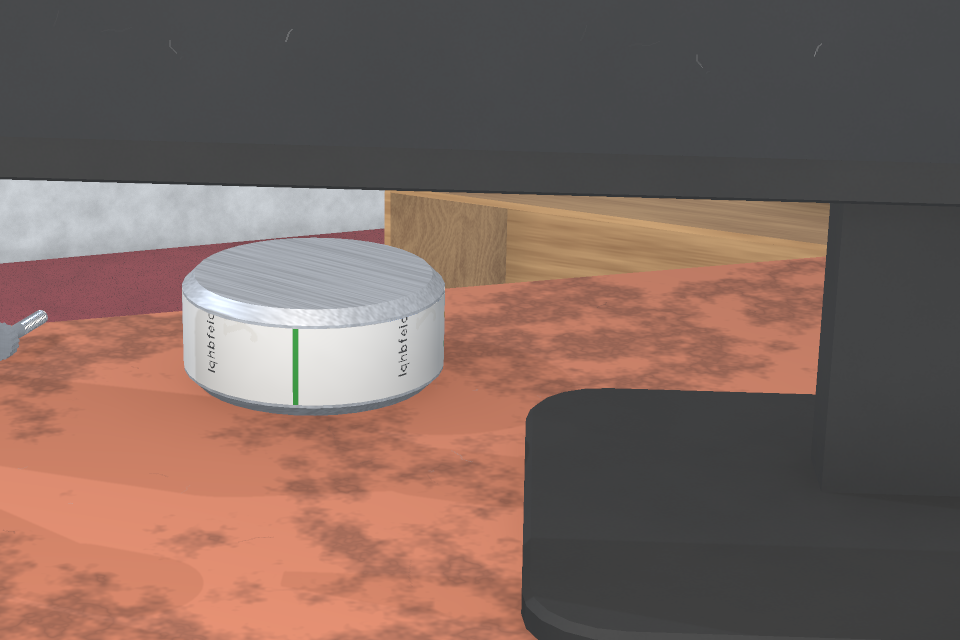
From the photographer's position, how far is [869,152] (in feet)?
1.82

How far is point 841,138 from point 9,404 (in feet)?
0.92

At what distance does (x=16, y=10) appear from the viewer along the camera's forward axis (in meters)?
0.55

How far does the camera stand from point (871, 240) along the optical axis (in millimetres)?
574

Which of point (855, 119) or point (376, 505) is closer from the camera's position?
point (855, 119)

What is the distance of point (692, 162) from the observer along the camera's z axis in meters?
0.56

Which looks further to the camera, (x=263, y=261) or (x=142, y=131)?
(x=263, y=261)

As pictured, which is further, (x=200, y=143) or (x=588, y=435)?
(x=588, y=435)

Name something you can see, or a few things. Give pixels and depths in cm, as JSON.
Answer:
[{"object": "can", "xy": [313, 325], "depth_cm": 65.8}]

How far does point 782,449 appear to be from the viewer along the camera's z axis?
2.057ft

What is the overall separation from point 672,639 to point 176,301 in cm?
321.9

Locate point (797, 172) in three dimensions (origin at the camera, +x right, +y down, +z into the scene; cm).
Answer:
(8.3, -3.8, 55.9)

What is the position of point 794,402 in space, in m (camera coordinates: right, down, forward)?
(0.097, 0.025, 0.664)

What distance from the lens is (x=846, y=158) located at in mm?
557

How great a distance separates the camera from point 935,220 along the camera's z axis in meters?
0.57

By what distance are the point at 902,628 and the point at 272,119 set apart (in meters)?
0.20

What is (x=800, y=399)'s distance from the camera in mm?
666

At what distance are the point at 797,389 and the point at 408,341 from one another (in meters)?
0.13
